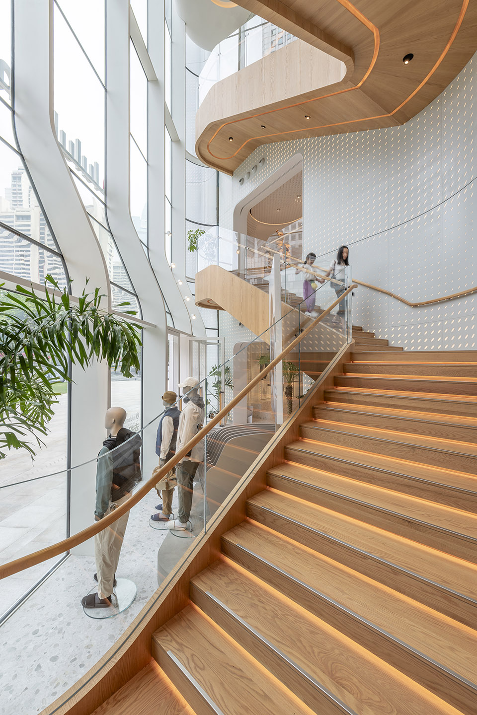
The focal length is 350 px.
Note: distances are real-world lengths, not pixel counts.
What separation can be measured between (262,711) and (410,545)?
1.09 m

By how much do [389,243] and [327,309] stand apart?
10.7 feet

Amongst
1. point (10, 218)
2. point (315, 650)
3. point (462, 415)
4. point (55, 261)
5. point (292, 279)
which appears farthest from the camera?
point (292, 279)

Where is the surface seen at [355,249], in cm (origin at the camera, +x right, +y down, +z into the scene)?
(242, -223, 720)

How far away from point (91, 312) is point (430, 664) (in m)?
2.56

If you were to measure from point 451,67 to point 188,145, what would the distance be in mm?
10339

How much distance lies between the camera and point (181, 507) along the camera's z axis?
7.84 feet

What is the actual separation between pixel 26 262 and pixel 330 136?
726cm

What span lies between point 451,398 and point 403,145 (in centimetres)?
547

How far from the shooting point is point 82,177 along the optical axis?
5258mm

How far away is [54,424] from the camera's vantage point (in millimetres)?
4406

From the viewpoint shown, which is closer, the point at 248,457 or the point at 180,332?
the point at 248,457

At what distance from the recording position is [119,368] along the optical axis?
593 centimetres

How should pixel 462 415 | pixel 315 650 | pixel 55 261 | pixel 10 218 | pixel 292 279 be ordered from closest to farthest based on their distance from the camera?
pixel 315 650 < pixel 462 415 < pixel 10 218 < pixel 55 261 < pixel 292 279

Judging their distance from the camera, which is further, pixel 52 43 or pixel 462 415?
pixel 52 43

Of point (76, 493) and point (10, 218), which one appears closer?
point (76, 493)

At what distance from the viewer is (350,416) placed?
10.7ft

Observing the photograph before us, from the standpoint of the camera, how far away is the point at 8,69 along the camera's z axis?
3.65 meters

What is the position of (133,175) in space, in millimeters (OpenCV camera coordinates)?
(-2259, -3934, 7520)

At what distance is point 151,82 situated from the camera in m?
8.24

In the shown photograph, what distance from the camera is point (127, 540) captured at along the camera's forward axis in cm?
199

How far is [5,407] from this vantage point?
2137 mm

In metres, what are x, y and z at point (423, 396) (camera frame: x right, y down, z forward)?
(1.68, 0.36, 3.15)
